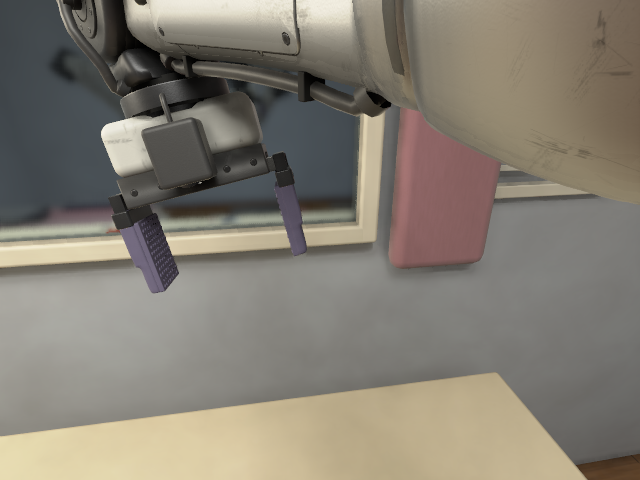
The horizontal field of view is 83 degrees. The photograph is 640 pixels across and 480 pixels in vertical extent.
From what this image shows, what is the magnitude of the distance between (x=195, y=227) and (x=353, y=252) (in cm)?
41.8

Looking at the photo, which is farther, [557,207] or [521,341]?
[521,341]

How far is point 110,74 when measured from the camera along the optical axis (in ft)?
0.703

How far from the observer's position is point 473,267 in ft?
3.582

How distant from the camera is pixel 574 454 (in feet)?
5.161

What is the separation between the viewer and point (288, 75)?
0.145 metres

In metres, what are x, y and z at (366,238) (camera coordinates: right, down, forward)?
(0.116, -0.004, 0.904)

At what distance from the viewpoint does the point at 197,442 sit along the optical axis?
0.634 metres

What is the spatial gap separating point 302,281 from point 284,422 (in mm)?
408

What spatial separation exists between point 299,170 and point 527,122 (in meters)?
0.790

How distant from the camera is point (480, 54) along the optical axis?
6.5 cm

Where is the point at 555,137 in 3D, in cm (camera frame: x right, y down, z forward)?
(4.4, -1.9, 6.8)

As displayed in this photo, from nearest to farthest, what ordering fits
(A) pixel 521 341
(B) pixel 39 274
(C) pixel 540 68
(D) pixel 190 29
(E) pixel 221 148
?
(C) pixel 540 68 → (D) pixel 190 29 → (E) pixel 221 148 → (B) pixel 39 274 → (A) pixel 521 341

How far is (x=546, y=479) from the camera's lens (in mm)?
575

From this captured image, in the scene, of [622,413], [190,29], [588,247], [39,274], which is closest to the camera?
[190,29]

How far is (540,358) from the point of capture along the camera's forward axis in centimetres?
129.8

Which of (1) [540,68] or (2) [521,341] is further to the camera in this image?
(2) [521,341]

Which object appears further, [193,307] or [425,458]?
[193,307]

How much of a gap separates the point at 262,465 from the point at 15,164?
29.81 inches

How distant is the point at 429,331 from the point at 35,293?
110.0 centimetres

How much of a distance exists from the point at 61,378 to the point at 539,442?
3.820ft

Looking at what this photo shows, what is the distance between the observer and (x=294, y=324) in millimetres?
1067

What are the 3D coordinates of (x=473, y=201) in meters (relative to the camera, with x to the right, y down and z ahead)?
(0.376, -0.094, 0.890)
